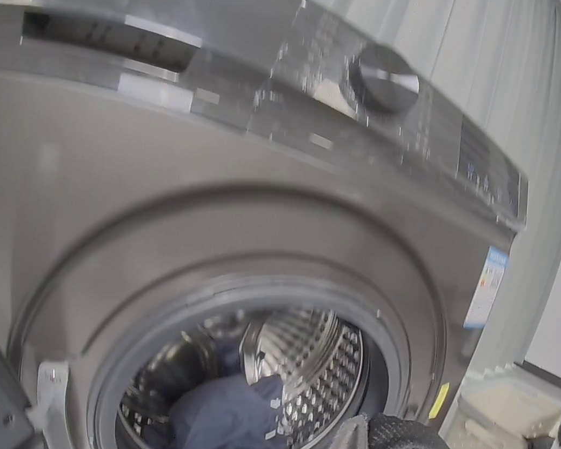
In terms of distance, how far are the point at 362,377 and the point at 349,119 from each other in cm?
31.6

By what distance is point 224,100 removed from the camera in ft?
0.567

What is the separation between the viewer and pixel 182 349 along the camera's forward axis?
0.486 meters

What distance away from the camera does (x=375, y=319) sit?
23.9 centimetres

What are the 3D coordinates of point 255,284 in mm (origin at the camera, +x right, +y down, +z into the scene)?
(-19, 43, 204)

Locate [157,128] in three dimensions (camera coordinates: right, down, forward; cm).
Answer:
(-7.3, -5.7, 16.5)

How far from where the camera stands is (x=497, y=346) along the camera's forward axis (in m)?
1.304

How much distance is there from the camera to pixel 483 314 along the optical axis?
0.294 m

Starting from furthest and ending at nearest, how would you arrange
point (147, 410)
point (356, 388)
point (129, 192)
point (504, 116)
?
point (504, 116)
point (147, 410)
point (356, 388)
point (129, 192)

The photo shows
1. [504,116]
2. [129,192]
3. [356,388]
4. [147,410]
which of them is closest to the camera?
[129,192]

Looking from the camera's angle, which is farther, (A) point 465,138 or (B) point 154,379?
(B) point 154,379

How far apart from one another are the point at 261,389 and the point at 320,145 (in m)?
0.469

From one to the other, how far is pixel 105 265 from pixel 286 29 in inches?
7.41

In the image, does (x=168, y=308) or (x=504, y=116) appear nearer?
(x=168, y=308)

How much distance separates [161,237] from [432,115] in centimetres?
23.8

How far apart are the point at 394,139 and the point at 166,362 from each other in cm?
51.8

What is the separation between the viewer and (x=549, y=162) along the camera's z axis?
122.4 centimetres

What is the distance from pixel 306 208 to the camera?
0.213 metres

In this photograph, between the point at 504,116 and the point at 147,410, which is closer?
the point at 147,410

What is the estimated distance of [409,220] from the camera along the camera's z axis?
0.231 meters

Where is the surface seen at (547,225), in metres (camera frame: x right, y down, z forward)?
(1.713, -0.072, 1.310)

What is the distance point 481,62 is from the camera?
926 millimetres

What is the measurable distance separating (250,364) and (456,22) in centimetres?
135.9
